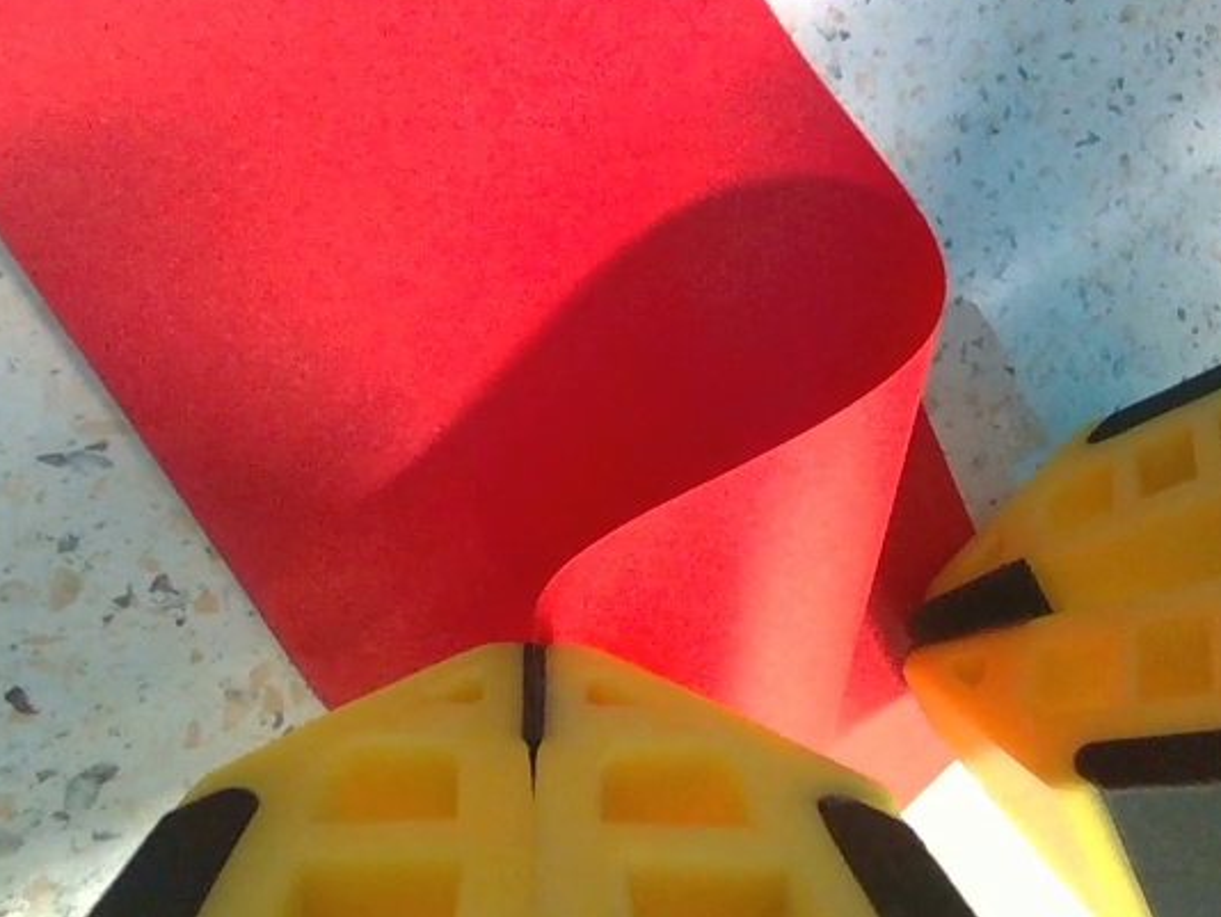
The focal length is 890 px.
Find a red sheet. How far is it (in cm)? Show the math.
Location: (410, 152)
Edge pixels: (151, 445), (777, 23)
Size in the image = √((777 - 151)² + (445 - 23)²) = 755 px
True size ≈ 9.5 cm
Distance = focal length × true size / size in the image = 890 × 9.5 / 755 = 11.2 cm
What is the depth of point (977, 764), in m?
0.117
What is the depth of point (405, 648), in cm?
10.5
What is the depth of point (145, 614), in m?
0.096
